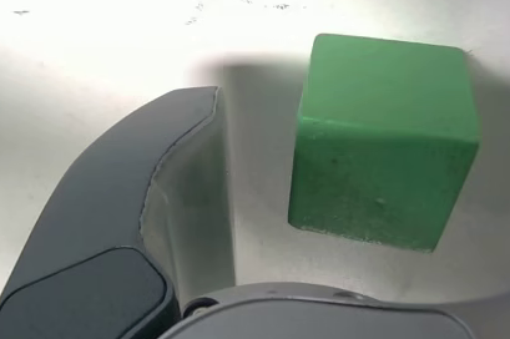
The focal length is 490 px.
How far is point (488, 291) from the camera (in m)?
0.192
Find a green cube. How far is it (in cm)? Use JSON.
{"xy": [388, 136], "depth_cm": 10.3}
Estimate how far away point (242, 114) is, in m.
0.165
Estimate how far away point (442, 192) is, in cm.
10.7
